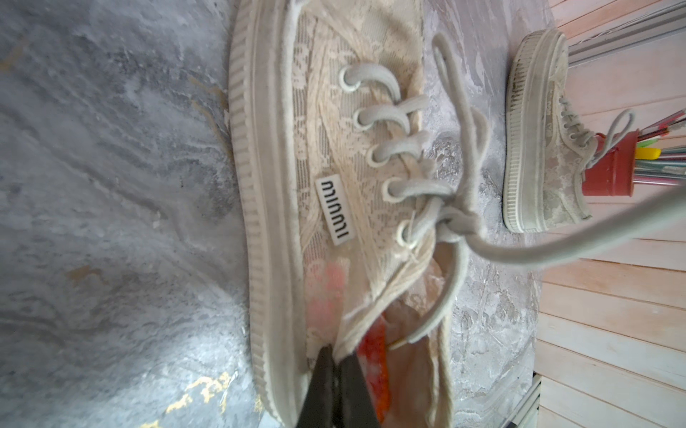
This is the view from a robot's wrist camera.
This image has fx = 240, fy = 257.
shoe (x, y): x=333, y=148
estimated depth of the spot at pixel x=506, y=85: 325 millimeters
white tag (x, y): x=333, y=209
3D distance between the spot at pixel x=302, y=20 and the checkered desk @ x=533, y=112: Can't see any checkered desk
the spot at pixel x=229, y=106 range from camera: 111 millimeters
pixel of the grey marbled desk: x=111, y=184
